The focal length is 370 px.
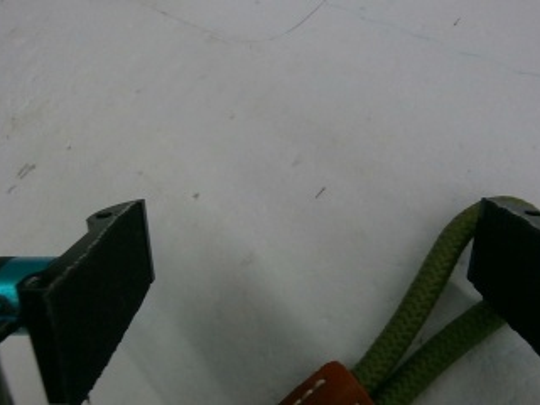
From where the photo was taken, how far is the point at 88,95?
0.545 ft

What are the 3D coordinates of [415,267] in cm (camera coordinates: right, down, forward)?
(4.1, 1.8, 10.2)

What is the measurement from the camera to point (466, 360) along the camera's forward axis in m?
0.09

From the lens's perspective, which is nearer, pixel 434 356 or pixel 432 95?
pixel 434 356

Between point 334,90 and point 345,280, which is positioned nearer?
point 345,280

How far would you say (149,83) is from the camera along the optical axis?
160 mm

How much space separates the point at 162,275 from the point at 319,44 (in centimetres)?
10.7

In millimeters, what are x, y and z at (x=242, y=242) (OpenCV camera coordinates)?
(-9, 13, 117)

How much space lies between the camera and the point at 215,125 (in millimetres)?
141

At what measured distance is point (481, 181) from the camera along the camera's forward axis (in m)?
0.11

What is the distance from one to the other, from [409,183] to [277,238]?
44 mm

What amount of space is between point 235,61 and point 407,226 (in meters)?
0.10

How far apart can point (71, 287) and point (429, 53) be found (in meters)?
0.14

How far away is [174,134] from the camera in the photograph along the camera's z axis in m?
0.14

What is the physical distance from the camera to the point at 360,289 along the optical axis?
0.338ft

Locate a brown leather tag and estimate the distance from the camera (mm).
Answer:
(331, 388), 85 mm

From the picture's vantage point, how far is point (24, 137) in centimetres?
16.3

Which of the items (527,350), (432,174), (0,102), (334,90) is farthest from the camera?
(0,102)
